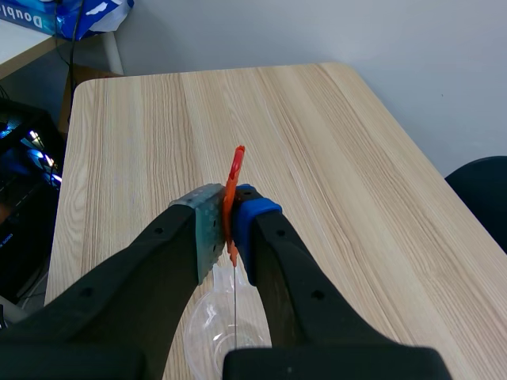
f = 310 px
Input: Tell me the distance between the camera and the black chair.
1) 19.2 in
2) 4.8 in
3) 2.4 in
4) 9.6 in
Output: 1)
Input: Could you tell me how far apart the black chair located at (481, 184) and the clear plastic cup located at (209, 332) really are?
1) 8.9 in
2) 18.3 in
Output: 2)
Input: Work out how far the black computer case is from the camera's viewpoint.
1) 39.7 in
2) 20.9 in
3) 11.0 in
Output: 1)
